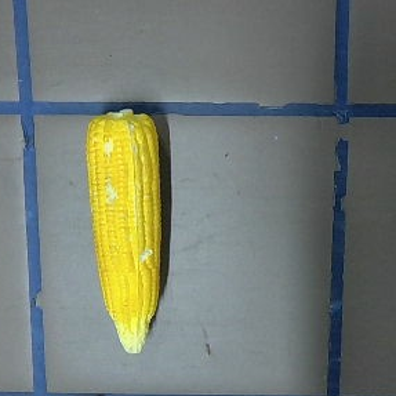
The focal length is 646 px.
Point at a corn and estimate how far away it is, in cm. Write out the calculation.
Position in the image: (124, 232)
Edge pixels: (121, 112), (131, 354)
Span in pixels = √((131 - 121)² + (354 - 112)²) = 242 px
Real span ≈ 16.1 cm
Depth = focal length × real span / span in pixels = 646 × 16.1 / 242 = 43.0 cm
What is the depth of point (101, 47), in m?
0.411
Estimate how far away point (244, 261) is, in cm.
44.2
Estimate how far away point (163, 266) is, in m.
0.444
